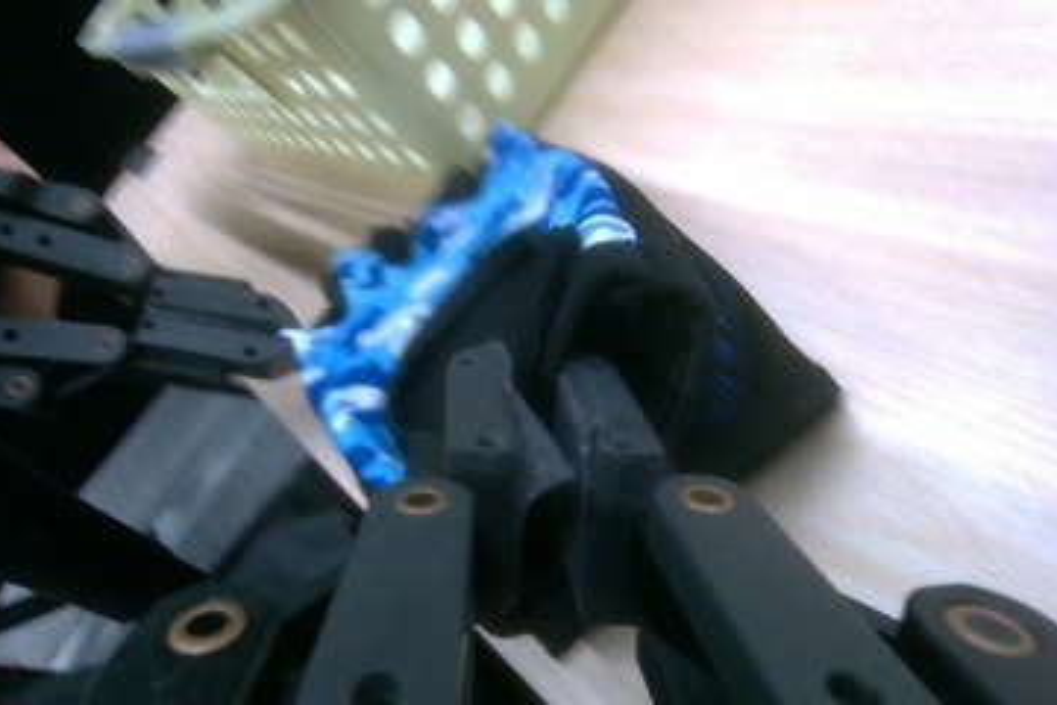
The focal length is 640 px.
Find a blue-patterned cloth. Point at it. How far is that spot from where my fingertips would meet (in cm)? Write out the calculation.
Where the fingertips would meet: at (516, 389), depth ≈ 11.2 cm
Blue-patterned cloth: at (541, 192), depth ≈ 13.7 cm
Forward = object depth − fingertip depth = 13.7 − 11.2 = 2.5 cm
Right of the fingertips ≈ 0.7 cm
Down from the fingertips ≈ -4.1 cm
Straight-line distance = √(forward² + right² + down²) = √(2.5² + 0.7² + (-4.1)²) = 4.9 cm
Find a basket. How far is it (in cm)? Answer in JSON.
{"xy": [359, 83], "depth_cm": 16.6}
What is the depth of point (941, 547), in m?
0.096
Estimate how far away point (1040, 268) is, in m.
0.106
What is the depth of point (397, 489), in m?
0.071
